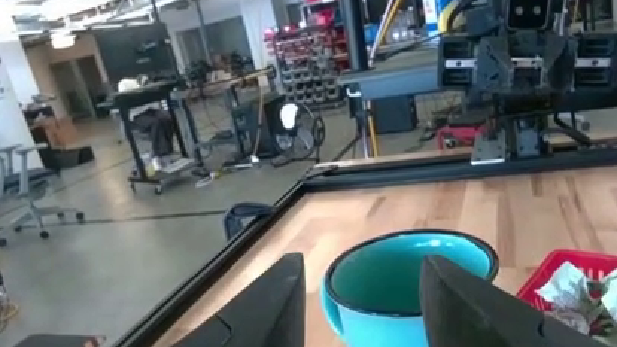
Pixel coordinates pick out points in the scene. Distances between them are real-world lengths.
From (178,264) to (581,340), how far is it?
9.243ft

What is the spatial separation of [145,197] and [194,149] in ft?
2.18

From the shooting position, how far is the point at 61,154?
488.2cm

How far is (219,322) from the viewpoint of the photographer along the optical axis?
0.07m

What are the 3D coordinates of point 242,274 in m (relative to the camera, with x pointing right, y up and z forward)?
(-0.081, -0.125, 0.592)

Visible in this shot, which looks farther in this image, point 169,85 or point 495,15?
point 169,85

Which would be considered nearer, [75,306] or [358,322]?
[358,322]

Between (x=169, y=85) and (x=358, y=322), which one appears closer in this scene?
(x=358, y=322)

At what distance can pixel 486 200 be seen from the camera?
653 millimetres

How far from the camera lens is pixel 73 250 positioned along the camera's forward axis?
3.31m

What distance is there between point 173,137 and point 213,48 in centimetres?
113.1

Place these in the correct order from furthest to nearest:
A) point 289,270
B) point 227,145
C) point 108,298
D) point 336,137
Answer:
point 227,145 → point 336,137 → point 108,298 → point 289,270

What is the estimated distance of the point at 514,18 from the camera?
51.1 centimetres

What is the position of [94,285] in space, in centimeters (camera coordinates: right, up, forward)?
(-120.7, -63.2, 272.5)

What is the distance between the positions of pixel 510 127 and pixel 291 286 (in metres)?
0.71

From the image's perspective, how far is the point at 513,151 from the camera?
0.73m

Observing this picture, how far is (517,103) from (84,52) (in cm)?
528.6

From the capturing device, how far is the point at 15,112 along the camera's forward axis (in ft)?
15.02

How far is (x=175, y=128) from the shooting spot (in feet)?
14.95

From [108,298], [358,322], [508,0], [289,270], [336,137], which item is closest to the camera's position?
[289,270]

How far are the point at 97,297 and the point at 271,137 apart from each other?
215.5 cm

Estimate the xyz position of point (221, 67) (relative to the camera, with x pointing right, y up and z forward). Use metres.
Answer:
(-0.877, 1.064, 4.934)

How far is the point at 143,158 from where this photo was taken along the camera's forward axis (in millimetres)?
4632
